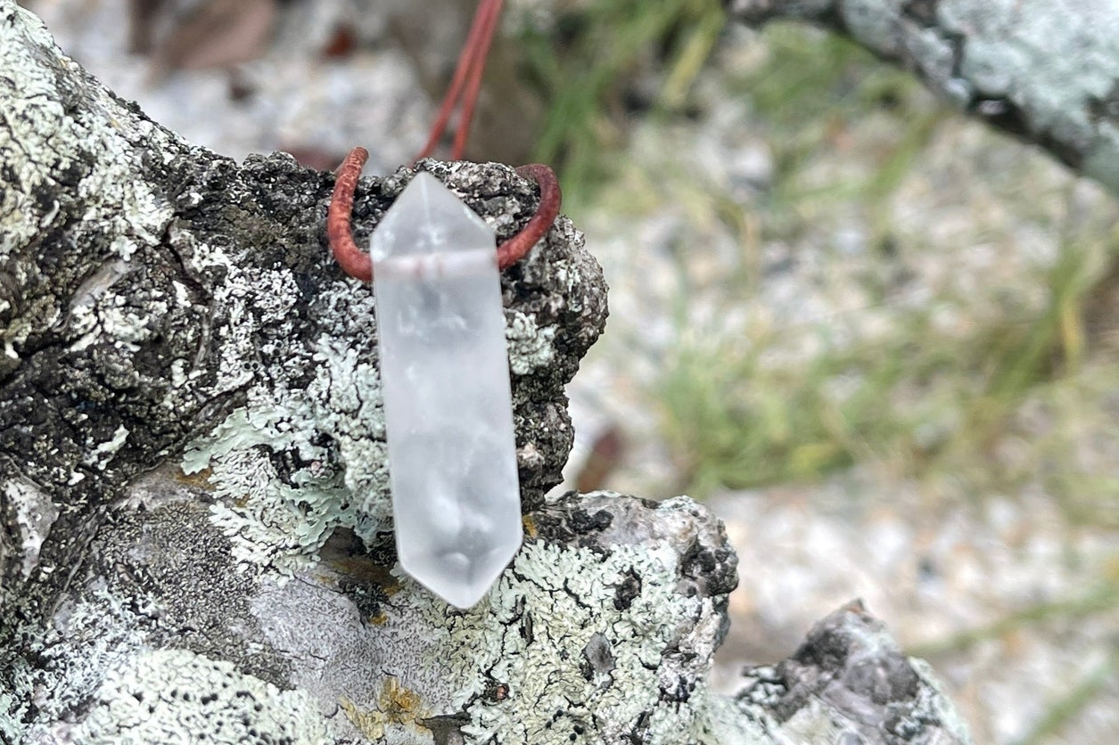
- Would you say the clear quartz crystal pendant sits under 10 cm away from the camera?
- no
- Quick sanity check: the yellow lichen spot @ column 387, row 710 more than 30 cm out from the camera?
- no
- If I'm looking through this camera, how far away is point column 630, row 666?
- 17.3 cm
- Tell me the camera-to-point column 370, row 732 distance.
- 16.5 cm
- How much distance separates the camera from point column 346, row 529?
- 16.7 cm
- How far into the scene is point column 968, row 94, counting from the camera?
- 24.3 cm
